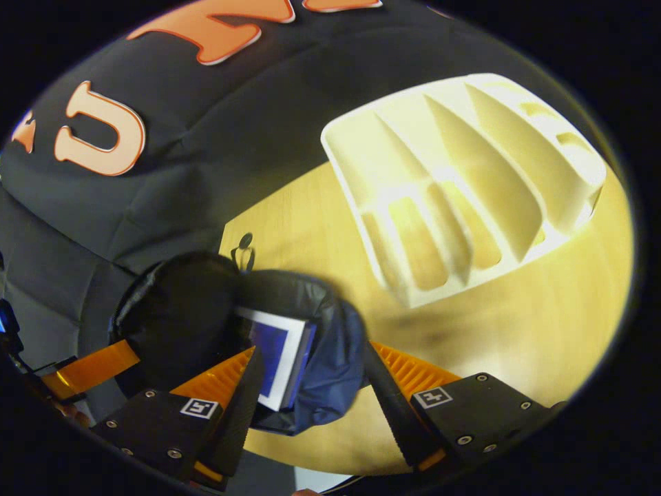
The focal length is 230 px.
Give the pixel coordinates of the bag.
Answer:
(183, 310)

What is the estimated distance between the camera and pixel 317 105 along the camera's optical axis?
0.346m

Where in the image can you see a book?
[276, 358]

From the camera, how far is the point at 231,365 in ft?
0.343

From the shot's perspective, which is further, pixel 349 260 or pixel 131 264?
pixel 131 264

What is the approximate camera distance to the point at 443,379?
0.271 feet

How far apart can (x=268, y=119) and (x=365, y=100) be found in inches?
7.97

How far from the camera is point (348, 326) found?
256mm

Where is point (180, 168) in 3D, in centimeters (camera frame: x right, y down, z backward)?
(-33.7, -21.4, -38.7)

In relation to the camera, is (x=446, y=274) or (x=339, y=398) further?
(x=446, y=274)

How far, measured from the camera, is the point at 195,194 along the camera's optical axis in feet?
1.564

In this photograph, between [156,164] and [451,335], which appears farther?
[156,164]

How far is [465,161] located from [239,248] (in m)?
0.579

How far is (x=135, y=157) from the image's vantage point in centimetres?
30.4

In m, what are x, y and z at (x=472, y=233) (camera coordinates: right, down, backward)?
(0.212, -0.025, -0.275)

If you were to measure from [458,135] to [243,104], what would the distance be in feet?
1.272

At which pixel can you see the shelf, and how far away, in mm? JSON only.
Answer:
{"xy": [465, 186], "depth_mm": 307}

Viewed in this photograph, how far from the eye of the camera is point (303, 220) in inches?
18.90

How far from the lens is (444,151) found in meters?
0.294

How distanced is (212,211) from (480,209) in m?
0.633
